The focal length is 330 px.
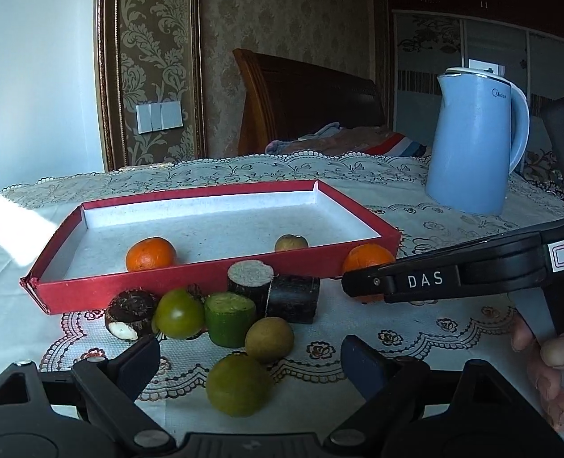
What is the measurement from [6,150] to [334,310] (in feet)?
2.91

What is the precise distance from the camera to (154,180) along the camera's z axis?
58.0 cm

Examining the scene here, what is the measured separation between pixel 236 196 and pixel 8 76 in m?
0.74

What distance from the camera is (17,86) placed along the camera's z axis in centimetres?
60.6

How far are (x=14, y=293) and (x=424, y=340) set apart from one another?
352 millimetres

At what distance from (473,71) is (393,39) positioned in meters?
3.40

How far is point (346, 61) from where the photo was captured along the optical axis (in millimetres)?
2181

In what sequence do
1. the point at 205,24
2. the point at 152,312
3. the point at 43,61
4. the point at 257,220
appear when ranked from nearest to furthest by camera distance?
the point at 152,312, the point at 257,220, the point at 43,61, the point at 205,24

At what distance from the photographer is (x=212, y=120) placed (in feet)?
4.04

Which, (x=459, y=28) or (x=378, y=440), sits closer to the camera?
(x=378, y=440)

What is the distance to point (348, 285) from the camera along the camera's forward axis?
9.02 inches

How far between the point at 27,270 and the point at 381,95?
10.217 ft

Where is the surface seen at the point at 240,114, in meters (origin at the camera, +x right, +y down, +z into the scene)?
(-0.169, -0.495, 1.374)

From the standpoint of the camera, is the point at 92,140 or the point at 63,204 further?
the point at 92,140

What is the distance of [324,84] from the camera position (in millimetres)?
1784

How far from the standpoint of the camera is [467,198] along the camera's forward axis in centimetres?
47.5

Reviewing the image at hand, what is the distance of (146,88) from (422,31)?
3.37m

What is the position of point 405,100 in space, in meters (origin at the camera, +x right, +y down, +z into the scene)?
(1.386, -1.441, 3.368)

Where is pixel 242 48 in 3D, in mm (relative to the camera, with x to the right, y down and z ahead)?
(-152, -777, 1275)

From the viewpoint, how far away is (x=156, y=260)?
25.0 cm

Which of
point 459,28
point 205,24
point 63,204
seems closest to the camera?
point 63,204

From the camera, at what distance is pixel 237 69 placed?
128.3 cm

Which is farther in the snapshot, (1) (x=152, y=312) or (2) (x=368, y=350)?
(1) (x=152, y=312)
